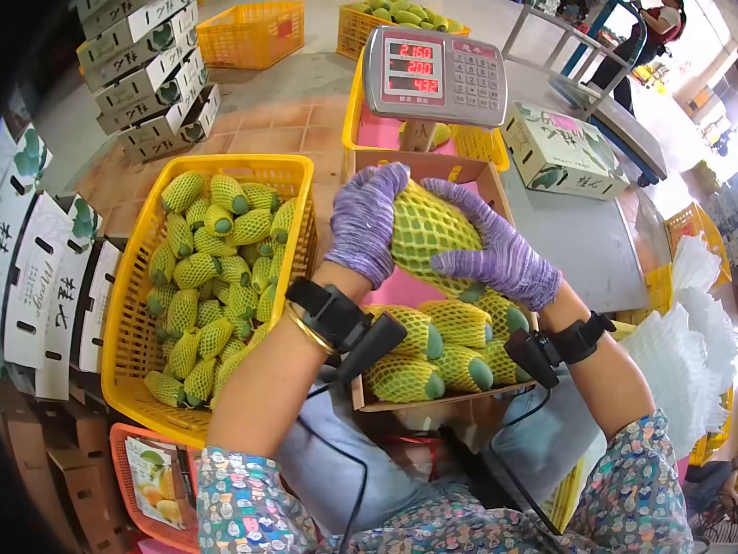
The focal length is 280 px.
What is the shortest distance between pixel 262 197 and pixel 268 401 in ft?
1.766

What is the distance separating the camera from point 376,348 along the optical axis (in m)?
0.233

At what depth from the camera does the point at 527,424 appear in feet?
1.205

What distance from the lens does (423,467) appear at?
1.506 ft

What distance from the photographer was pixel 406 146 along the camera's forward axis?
1.679ft

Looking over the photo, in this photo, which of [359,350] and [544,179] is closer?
[359,350]

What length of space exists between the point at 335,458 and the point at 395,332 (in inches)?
7.29

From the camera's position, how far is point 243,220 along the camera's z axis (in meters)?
0.575

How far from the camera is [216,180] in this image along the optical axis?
0.568 meters

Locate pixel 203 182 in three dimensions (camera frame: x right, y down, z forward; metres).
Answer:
(-0.418, -0.231, 0.589)

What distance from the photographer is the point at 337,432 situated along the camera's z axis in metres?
0.302

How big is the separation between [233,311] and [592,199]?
3.984 feet

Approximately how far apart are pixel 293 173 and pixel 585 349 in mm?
655

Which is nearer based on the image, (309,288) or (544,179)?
(309,288)

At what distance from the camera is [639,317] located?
0.694 metres

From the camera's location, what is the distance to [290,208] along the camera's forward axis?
1.955ft

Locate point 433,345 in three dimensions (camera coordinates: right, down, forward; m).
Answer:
(0.084, 0.090, 0.360)

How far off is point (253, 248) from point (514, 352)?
2.102 ft

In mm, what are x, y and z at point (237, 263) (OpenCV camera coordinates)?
(-314, -31, 621)

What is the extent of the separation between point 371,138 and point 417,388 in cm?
88.0
